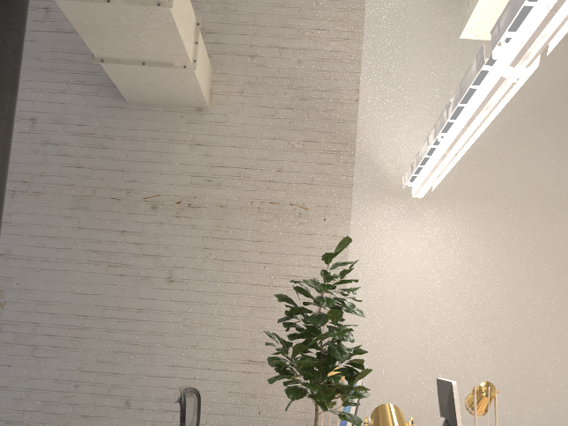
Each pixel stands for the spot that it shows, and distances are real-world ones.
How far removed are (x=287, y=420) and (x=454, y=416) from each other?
1593 millimetres

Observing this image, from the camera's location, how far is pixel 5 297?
5490 millimetres

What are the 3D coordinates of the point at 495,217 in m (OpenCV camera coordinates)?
(1.50, 0.03, 5.51)

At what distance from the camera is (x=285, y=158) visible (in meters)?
5.62

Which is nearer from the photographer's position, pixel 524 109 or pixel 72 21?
pixel 72 21

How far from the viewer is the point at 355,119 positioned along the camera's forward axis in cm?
565

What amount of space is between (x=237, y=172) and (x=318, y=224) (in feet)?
2.26

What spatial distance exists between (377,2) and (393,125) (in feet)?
3.08

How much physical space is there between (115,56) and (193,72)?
482 mm

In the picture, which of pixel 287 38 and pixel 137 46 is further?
pixel 287 38

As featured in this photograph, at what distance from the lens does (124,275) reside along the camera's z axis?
5.50 metres

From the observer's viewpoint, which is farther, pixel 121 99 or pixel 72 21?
pixel 121 99

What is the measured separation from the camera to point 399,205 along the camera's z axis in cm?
554

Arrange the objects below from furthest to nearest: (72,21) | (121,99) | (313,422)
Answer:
1. (121,99)
2. (313,422)
3. (72,21)

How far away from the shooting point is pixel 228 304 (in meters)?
5.45

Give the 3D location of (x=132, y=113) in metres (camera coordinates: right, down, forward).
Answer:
(-1.09, -0.71, 5.70)

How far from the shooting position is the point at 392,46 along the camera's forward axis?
5.74 meters

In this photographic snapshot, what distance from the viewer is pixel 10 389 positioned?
212 inches

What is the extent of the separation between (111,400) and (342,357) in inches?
111

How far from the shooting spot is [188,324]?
543cm

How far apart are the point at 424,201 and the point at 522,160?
30.1 inches

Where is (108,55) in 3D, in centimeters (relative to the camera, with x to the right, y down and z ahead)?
(-106, -95, 479)

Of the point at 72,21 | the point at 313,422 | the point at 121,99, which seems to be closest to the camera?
the point at 72,21
